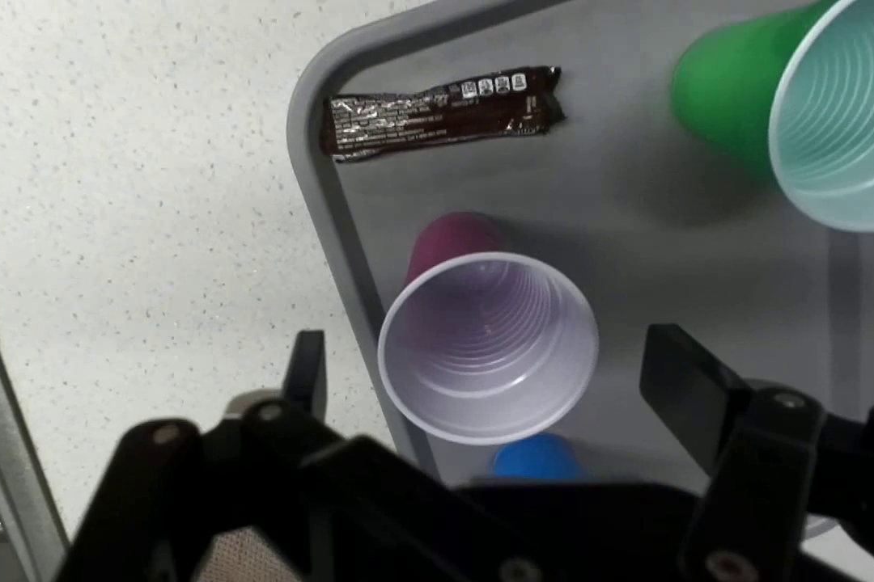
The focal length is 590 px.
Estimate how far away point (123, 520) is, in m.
0.088
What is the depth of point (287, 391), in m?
0.128
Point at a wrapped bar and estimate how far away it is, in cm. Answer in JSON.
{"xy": [441, 114], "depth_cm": 31.2}
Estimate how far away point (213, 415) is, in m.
0.406
